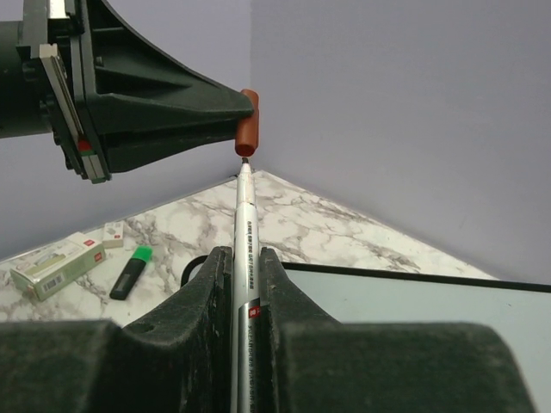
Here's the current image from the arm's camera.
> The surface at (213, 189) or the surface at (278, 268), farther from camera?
surface at (213, 189)
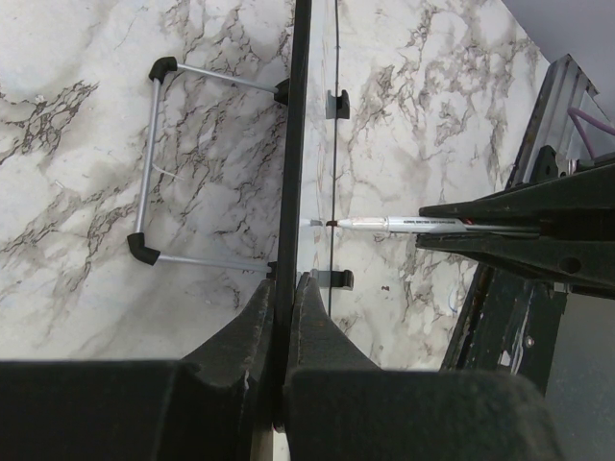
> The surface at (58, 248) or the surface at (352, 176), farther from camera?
surface at (352, 176)
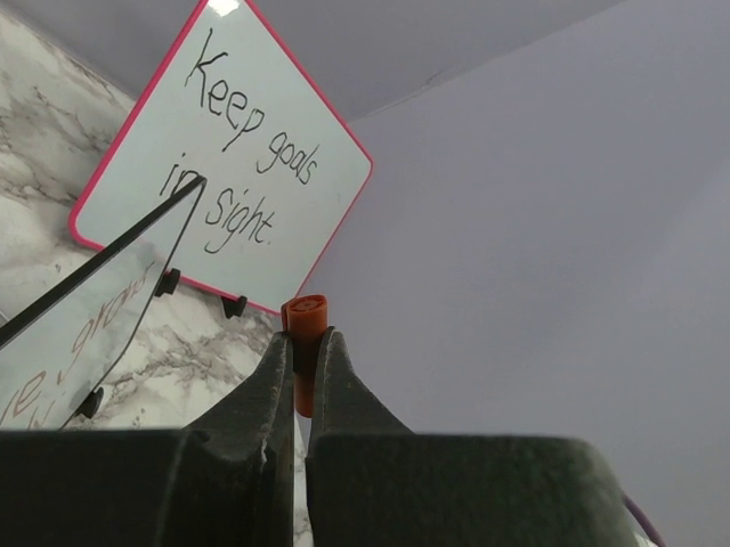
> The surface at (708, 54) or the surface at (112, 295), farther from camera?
surface at (708, 54)
